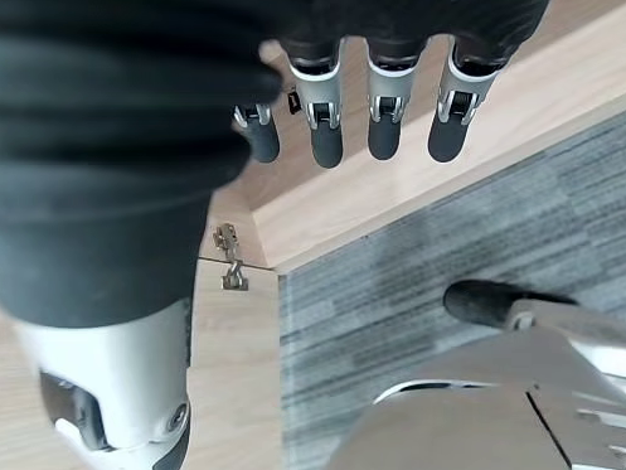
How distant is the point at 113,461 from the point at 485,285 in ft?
1.91

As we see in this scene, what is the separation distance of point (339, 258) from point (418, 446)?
1.848 ft

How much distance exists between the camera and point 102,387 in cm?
6.8

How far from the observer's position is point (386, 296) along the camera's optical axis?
643 mm

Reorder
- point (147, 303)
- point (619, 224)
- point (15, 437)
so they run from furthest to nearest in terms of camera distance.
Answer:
point (619, 224), point (15, 437), point (147, 303)

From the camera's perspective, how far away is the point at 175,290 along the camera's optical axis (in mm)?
68

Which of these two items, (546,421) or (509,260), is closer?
(546,421)

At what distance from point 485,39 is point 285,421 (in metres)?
0.68

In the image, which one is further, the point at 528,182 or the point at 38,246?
the point at 528,182

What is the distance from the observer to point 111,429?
74 mm

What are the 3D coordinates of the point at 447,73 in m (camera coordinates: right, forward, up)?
(0.044, 0.129, 0.052)

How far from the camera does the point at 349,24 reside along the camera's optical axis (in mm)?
72

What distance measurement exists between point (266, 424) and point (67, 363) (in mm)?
604

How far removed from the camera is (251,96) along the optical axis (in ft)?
0.20

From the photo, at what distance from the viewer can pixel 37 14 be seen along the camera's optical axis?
0.125 feet

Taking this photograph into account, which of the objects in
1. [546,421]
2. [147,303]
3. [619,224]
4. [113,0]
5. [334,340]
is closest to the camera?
[113,0]

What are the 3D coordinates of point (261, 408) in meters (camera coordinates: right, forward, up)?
(-0.078, 0.599, -0.266)

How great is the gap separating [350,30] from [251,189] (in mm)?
620

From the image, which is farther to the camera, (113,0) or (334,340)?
(334,340)

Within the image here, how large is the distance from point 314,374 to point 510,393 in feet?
1.82

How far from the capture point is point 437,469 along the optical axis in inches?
4.31

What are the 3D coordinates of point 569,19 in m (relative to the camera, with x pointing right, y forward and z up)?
(0.330, 0.511, 0.276)

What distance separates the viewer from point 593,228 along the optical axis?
54.2cm
